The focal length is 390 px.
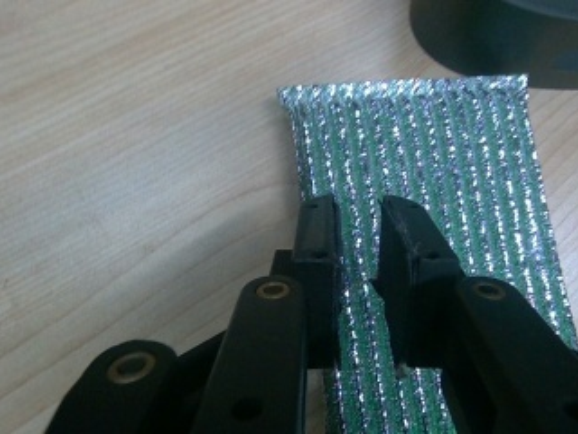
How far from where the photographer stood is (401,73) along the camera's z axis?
0.15 meters

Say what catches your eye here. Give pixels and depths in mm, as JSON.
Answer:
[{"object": "dark tray", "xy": [562, 42], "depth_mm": 125}, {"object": "sparkly green cloth", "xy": [445, 170], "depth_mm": 124}]

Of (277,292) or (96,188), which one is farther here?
(96,188)

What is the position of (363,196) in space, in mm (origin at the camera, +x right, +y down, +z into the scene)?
(24, -7, 121)

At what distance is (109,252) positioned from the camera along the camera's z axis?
0.457 feet

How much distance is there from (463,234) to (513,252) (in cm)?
1.6

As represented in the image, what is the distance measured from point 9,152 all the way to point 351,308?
130mm

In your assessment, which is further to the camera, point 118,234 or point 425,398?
point 118,234

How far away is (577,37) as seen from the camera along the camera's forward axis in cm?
12.1

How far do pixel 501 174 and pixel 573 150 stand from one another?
0.05 metres

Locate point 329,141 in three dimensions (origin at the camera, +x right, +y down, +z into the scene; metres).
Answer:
(0.013, -0.024, 0.127)

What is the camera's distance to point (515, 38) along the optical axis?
0.420ft

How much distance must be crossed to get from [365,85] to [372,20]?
4.5cm

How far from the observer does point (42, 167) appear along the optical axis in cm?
14.5

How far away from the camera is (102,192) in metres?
0.14

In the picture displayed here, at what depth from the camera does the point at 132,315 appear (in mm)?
135

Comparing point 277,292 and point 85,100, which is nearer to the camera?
point 277,292

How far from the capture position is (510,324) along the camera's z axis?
0.06m
